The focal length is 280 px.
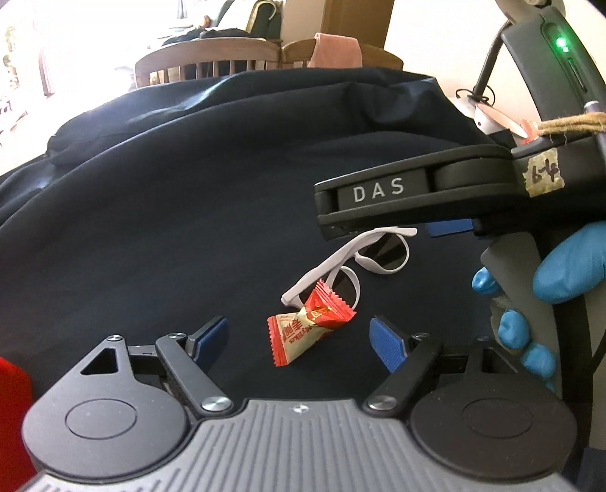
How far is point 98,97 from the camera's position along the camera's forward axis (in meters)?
2.177

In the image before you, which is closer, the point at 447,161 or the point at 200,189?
the point at 447,161

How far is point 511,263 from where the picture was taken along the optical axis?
0.098 meters

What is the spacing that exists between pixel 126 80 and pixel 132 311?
2425mm

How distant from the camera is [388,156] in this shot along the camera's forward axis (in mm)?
295

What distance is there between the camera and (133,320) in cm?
16.9

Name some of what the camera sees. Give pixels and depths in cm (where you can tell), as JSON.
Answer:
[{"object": "dark cloth", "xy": [171, 212], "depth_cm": 22.5}, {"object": "red bin", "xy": [13, 409]}]

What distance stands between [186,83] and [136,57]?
209.2 centimetres

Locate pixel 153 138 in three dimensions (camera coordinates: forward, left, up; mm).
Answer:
(217, 130, 103)

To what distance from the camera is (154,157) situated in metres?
0.221

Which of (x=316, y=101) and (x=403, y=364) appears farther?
(x=316, y=101)

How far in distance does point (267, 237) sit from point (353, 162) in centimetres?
13.5

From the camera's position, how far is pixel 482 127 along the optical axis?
1.232 feet

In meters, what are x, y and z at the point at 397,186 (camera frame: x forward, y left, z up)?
(0.093, -0.035, 0.023)

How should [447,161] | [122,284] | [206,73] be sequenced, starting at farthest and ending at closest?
[206,73] > [122,284] > [447,161]

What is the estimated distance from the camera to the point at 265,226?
0.759ft

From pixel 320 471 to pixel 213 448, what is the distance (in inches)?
0.78

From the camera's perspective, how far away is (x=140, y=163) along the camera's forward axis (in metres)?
0.215
